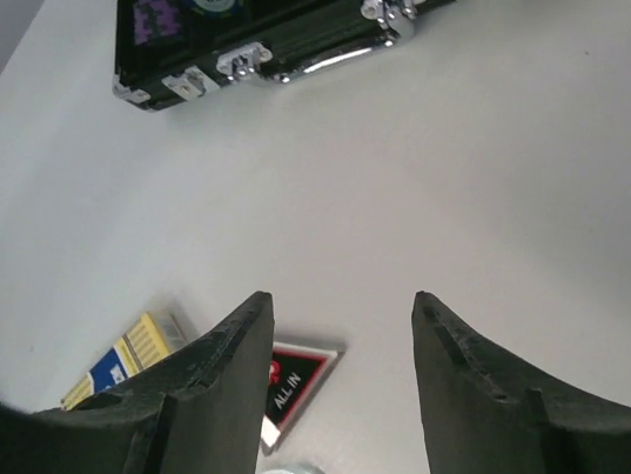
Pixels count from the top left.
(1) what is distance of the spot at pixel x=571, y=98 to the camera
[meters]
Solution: 0.243 m
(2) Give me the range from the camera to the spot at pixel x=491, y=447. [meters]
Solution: 0.069 m
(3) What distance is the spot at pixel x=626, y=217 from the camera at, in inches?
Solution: 8.7 in
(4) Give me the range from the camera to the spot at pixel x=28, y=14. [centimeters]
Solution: 53.1 cm
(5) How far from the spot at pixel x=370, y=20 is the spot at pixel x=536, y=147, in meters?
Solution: 0.114 m
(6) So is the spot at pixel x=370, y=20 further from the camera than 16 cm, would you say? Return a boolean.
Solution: true
